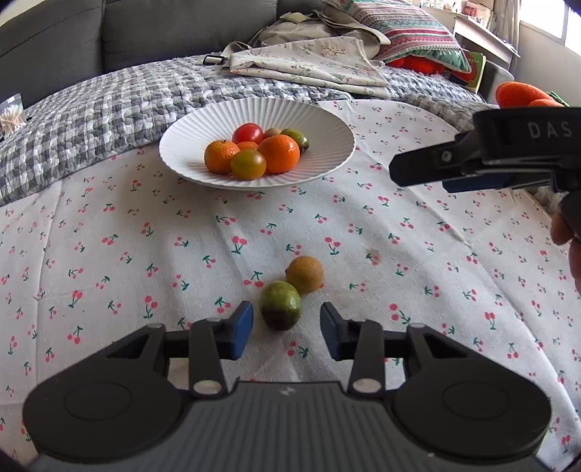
The picture puts pixel (x=312, y=222) at a depth of 9.6 in.
Between pixel (x=495, y=295) and pixel (x=145, y=223), the distance is 13.2 in.
In camera coordinates, pixel (x=145, y=223) has a depth of 9.1 in.
The direct distance between pixel (x=312, y=222) and pixel (x=207, y=23) works out to 30.4 in.
Measured from the camera, pixel (x=495, y=295) is 7.5 in away.
